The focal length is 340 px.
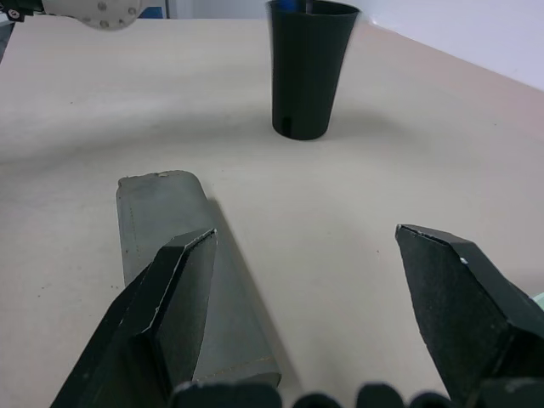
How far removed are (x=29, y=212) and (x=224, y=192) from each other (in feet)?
0.445

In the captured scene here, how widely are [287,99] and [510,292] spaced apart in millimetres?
280

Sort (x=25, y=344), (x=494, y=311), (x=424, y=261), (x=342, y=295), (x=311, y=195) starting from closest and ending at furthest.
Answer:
(x=494, y=311) → (x=424, y=261) → (x=25, y=344) → (x=342, y=295) → (x=311, y=195)

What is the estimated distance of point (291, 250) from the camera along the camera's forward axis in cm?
22.3

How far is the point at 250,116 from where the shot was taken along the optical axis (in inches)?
14.46

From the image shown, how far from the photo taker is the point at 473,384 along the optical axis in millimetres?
66

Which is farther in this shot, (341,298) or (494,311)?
(341,298)

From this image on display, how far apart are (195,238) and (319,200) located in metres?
0.189

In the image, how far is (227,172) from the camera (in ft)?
0.926

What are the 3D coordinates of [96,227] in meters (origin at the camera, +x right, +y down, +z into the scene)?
(-0.115, 0.016, 0.224)

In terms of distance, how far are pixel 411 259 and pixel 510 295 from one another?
0.100ft

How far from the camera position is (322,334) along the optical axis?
179mm

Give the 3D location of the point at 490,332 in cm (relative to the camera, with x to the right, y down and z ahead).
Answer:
(4.2, 2.4, 6.2)

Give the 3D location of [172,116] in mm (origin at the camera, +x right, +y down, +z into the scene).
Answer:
(-99, -93, 351)

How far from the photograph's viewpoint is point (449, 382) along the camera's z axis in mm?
73

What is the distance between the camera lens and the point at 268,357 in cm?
13.9

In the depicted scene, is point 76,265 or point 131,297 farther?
point 76,265

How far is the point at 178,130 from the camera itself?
328 millimetres

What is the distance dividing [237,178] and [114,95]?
0.683 ft

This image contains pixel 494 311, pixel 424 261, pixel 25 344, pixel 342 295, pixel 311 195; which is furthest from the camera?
pixel 311 195

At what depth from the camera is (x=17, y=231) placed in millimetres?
213

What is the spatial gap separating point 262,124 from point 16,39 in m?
0.442
